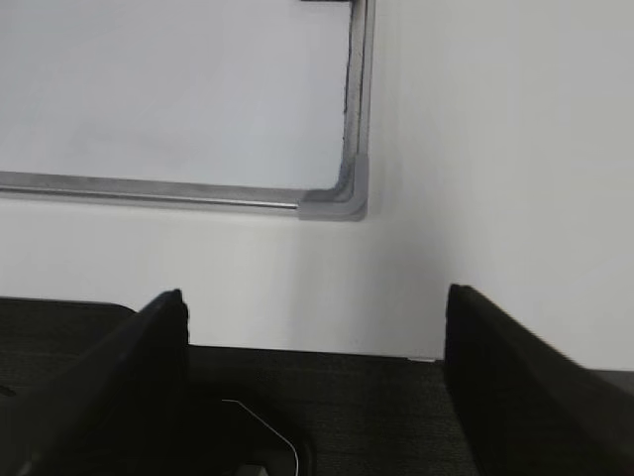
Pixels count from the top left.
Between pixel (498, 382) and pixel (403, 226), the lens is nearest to pixel (498, 382).
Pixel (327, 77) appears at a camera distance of 36.5 cm.
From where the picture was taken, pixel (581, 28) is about 37.8 cm away.
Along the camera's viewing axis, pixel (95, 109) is 36.6 cm out.
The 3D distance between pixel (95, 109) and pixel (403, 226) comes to 24.4 cm.
